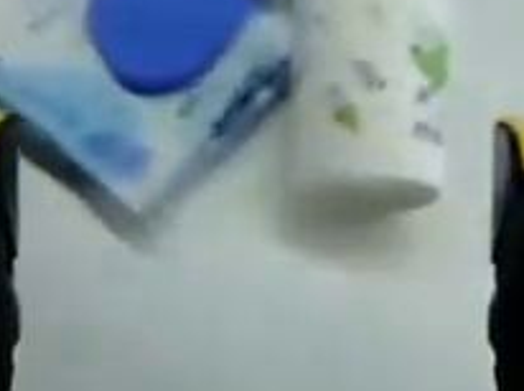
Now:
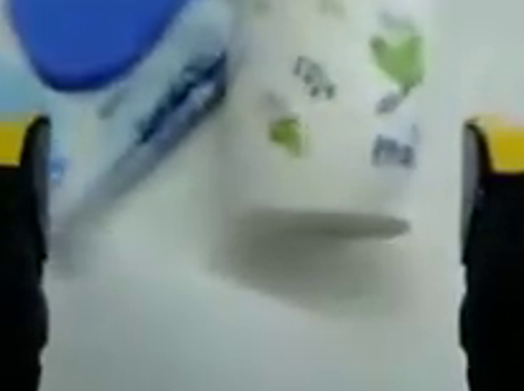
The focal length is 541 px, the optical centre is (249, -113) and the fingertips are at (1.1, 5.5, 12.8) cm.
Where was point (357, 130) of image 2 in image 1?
[400, 117]
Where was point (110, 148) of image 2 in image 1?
[188, 143]
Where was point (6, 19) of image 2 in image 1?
[86, 34]
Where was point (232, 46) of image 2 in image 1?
[294, 56]
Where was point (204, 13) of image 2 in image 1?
[262, 30]
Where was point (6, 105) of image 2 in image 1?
[93, 108]
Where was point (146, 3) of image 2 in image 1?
[211, 22]
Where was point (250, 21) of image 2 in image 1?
[310, 35]
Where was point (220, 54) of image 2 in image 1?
[279, 63]
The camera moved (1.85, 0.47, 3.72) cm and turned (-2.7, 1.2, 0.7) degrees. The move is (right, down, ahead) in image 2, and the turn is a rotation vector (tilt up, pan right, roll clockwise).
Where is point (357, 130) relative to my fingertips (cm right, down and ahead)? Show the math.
In image 1: (400, 117)
Lens distortion: too large to triangulate
Depth ≈ 11.4 cm
Right of the camera ≈ 2.5 cm
Down from the camera ≈ 5.6 cm
Offset = (right, down, depth) - fingertips = (2.5, 5.6, 11.4) - (1.1, 5.5, 12.8) = (1.4, 0.1, -1.4) cm
Would the fingertips close on that exact spot? yes
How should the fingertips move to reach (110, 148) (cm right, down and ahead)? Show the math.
In image 1: (188, 143)
Lens distortion: too large to triangulate
Depth ≈ 15.3 cm
Right of the camera ≈ -4.4 cm
Down from the camera ≈ 8.3 cm
Offset = (right, down, depth) - fingertips = (-4.4, 8.3, 15.3) - (1.1, 5.5, 12.8) = (-5.5, 2.8, 2.5) cm
Would the fingertips close on that exact spot? no
